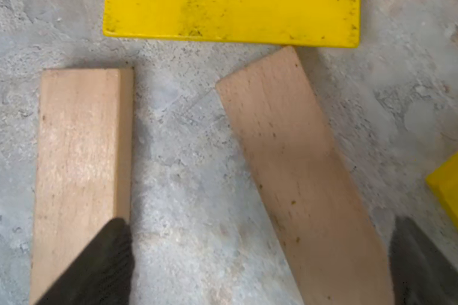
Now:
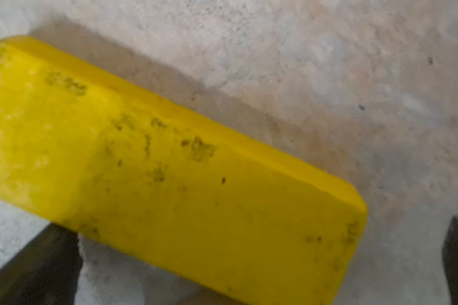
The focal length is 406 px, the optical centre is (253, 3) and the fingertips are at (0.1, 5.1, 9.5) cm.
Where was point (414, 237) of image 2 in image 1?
[411, 25]
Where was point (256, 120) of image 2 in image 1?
out of view
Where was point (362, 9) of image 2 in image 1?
out of view
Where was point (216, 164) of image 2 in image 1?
out of view
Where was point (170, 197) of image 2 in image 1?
out of view
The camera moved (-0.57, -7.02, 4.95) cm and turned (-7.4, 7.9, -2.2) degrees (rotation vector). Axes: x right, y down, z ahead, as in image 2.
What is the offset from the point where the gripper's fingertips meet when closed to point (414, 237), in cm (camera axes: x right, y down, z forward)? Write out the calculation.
In image 1: (411, 25)
Lens distortion: small
With the camera's turn undone = (411, 25) rotated by (7.4, -7.9, 2.2) degrees = (350, -23)
Disparity in y = -23 - 237 = -260 px
Pixels from centre = -23 - 3 = -26 px
Depth = (focal length * move down - pixels from centre * move ahead) / disparity = (406 * (-7.02) - (-26) * 4.95) / (-260) = (-2850.12 - (-128.7)) / (-260) = -2721.42 / (-260) = 10.5 cm
Right of the camera ≈ 4.2 cm
Down from the camera ≈ 5.6 cm
Offset = (right, down, depth) - fingertips = (4.2, 5.6, 10.5) - (0.1, 5.1, 9.5) = (4.1, 0.5, 1.0) cm
If I closed now, would that point be between the fingertips? maybe
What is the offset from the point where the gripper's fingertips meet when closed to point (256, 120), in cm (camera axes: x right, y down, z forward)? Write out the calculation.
In image 1: out of view, so can't triangulate
Estimated depth ≈ 10.6 cm
Right of the camera ≈ 0.1 cm
Down from the camera ≈ 2.8 cm
Offset = (right, down, depth) - fingertips = (0.1, 2.8, 10.6) - (0.1, 5.1, 9.5) = (0.0, -2.3, 1.1) cm
If I closed now, would that point be between the fingertips? no
